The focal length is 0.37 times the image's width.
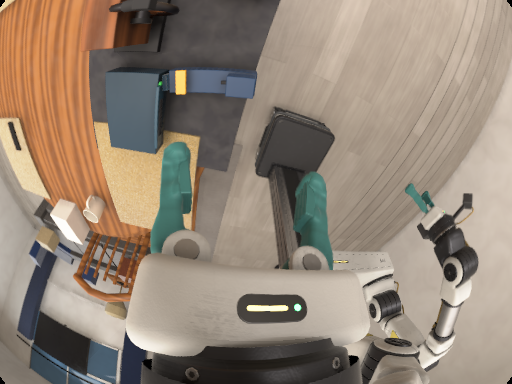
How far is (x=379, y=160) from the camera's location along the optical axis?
148.0cm

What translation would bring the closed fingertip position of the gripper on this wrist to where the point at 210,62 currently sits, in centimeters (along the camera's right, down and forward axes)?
(-9.2, -26.2, 21.2)

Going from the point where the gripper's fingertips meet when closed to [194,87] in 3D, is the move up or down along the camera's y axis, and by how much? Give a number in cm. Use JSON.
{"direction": "up", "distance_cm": 19.7}

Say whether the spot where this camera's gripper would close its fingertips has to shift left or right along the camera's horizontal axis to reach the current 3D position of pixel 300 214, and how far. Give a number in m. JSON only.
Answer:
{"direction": "right", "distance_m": 0.030}

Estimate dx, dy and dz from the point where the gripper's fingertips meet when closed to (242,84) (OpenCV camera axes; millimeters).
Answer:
(-18, -177, 179)

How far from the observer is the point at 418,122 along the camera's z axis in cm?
117.9

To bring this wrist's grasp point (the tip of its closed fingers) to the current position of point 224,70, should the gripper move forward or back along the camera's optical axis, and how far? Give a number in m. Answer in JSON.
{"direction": "forward", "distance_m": 0.192}

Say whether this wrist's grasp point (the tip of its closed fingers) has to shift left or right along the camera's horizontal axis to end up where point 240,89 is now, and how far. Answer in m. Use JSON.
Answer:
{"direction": "left", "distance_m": 0.022}

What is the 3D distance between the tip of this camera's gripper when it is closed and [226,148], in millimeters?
388

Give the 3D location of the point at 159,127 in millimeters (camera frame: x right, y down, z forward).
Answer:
(-215, -144, 369)

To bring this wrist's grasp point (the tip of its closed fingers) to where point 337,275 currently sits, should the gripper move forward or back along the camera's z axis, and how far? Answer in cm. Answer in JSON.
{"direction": "back", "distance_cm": 6.7}

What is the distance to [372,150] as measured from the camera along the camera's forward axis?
1.408 m

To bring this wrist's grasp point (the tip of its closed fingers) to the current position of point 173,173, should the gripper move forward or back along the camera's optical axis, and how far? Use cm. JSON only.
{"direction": "back", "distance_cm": 3.4}

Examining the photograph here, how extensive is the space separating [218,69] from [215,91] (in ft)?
0.154

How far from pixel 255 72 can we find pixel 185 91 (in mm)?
145

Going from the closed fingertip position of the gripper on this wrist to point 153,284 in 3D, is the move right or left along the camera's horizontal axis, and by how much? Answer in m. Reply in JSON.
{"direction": "left", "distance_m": 0.019}

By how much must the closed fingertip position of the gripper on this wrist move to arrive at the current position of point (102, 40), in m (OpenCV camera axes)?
(-0.236, -0.224, 0.036)

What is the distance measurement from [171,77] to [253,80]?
0.561 ft

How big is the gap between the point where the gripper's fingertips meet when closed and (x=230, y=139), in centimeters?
37.4

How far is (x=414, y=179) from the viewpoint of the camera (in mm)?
1654
